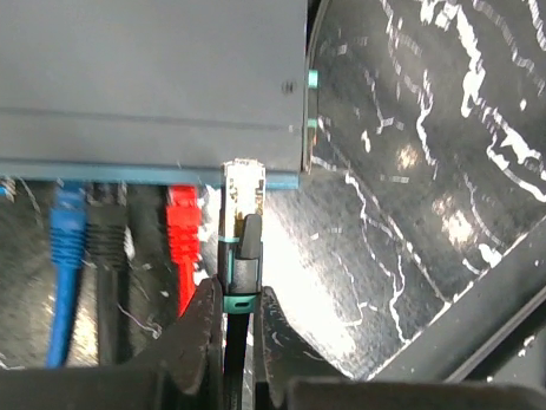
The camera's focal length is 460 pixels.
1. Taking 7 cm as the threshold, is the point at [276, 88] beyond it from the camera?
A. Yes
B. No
A. Yes
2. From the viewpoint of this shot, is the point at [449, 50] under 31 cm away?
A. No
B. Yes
B. Yes
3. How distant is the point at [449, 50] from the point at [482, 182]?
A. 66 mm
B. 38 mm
A. 66 mm
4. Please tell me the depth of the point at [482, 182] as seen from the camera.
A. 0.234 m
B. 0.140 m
A. 0.234 m
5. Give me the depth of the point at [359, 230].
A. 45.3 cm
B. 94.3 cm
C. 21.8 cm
C. 21.8 cm
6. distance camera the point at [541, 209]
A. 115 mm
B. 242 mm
B. 242 mm
